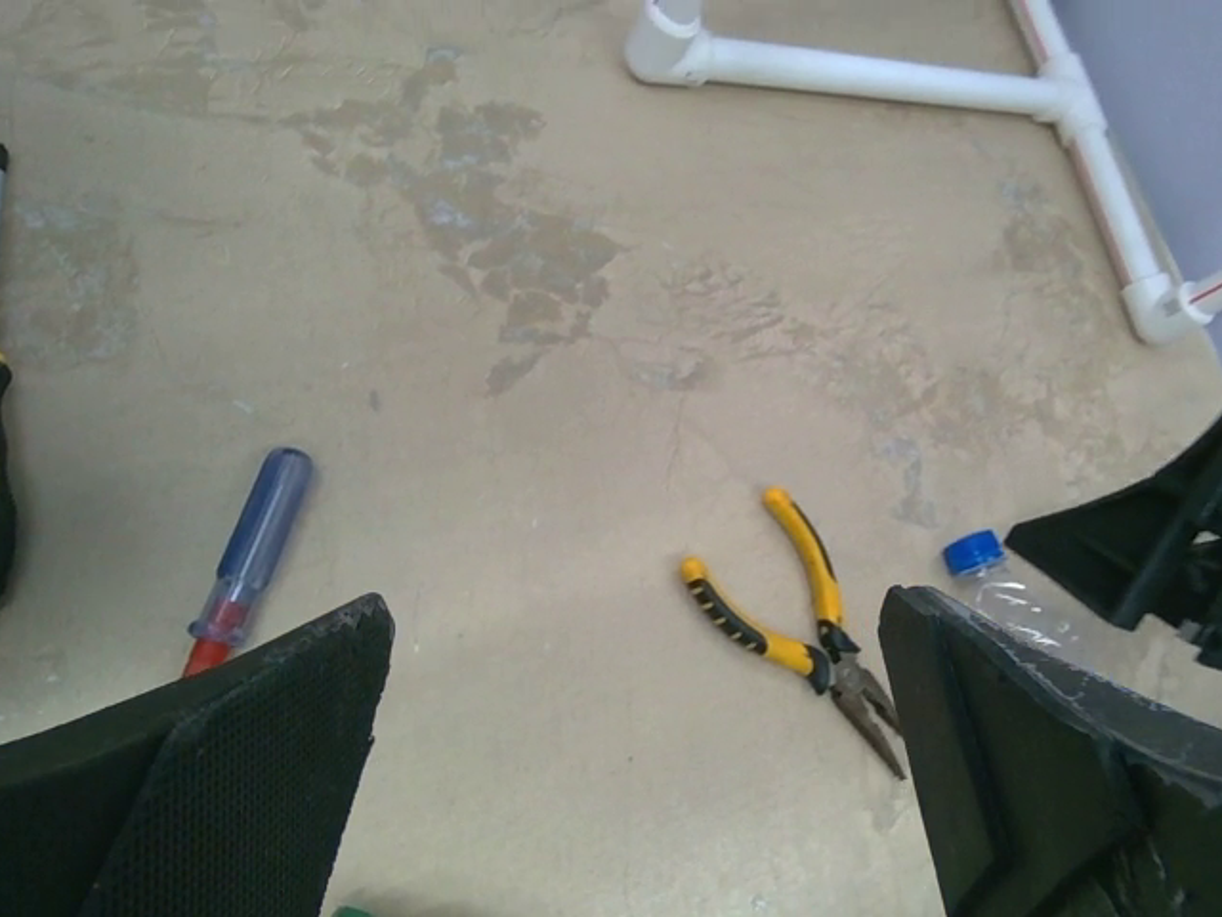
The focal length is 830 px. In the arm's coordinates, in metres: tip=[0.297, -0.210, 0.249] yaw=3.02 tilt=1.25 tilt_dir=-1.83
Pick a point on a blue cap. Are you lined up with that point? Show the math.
Blue cap: pixel (970, 553)
Where the gripper would land if lowered vertically: (458, 709)
Error right in the picture: about 0.270 m
Error up in the picture: about 0.092 m
Picture right, in the arm's axes = (cos(yaw), sin(yaw)) = (cos(3.02), sin(3.02)) = (-0.993, 0.121)
Picture up, in the arm's axes = (-sin(yaw), cos(yaw)) = (-0.121, -0.993)
Move = error right * picture right + error up * picture up = 0.270 * (-0.993, 0.121) + 0.092 * (-0.121, -0.993) = (-0.279, -0.059) m
Goal = tip + move = (0.297, -0.210) + (-0.279, -0.059) = (0.018, -0.269) m
Length of the move = sqrt((-0.279)^2 + (-0.059)^2) = 0.285 m
Lined up (within 0.02 m)? 0.285 >= 0.02, so no
